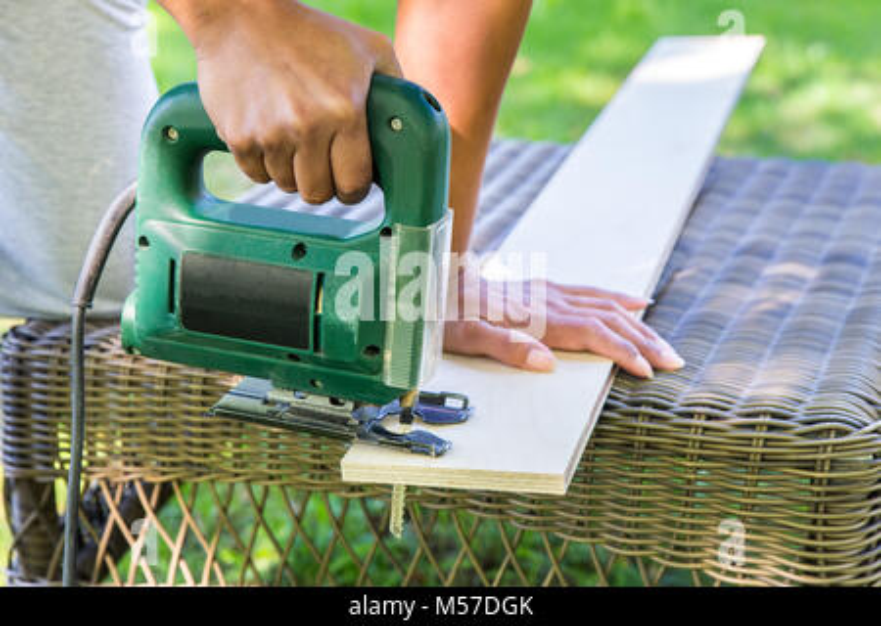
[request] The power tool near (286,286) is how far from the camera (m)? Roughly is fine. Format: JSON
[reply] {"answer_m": 1.1}
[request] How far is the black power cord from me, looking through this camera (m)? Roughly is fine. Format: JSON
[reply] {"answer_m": 1.3}
